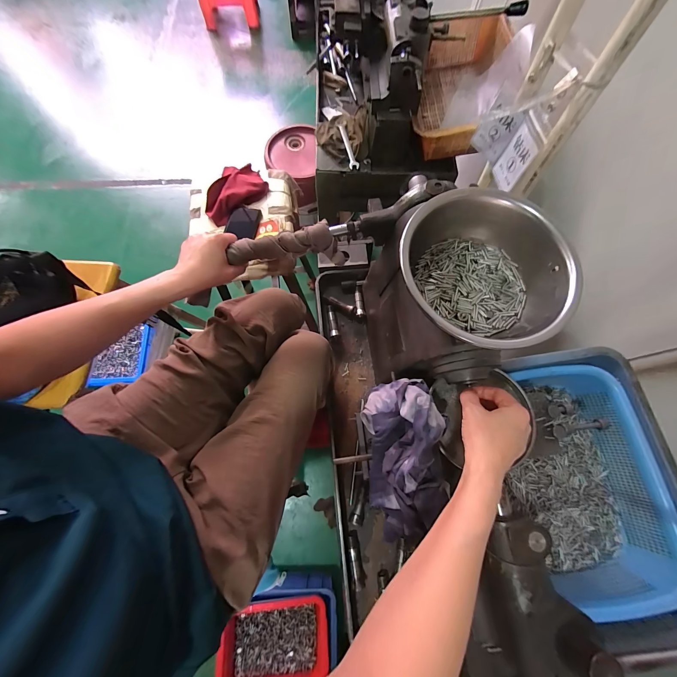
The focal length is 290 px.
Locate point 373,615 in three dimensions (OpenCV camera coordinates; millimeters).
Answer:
(30, 232, 240)

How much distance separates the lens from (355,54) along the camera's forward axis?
0.64 m

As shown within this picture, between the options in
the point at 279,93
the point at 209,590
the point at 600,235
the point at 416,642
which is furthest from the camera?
the point at 279,93

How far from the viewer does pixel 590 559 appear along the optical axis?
1.553ft

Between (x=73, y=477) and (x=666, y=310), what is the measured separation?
35.32 inches

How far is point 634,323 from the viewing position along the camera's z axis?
57.7 centimetres

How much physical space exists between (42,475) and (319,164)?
0.77 metres

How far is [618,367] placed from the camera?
1.567 ft

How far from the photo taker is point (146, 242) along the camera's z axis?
60.64 inches

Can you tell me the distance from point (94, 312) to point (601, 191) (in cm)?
86.8

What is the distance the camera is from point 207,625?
0.32m

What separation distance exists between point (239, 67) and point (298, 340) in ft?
8.56

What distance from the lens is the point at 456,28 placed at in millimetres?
829

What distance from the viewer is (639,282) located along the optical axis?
53.7 cm

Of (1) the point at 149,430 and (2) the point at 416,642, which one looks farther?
(1) the point at 149,430

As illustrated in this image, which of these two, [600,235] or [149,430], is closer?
[149,430]

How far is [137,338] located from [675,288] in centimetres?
170.7

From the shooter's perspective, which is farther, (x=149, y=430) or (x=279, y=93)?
(x=279, y=93)

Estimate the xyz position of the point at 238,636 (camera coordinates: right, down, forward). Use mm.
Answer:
(-318, 950, 911)

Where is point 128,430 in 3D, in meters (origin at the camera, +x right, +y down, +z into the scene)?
(-0.293, 0.128, 0.398)

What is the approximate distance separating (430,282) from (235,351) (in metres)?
0.32

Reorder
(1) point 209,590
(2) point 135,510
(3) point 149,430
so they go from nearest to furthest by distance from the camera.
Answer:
(2) point 135,510 < (1) point 209,590 < (3) point 149,430

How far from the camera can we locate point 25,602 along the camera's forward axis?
15.7cm
